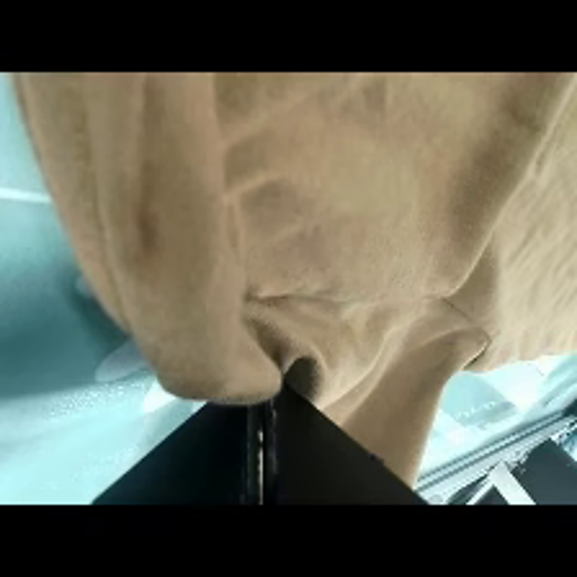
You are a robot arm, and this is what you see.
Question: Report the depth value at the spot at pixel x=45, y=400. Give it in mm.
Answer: 126 millimetres.

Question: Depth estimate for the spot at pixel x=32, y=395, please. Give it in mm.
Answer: 123 millimetres.

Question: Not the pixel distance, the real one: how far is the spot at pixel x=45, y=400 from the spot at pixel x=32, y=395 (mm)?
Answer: 4 millimetres.

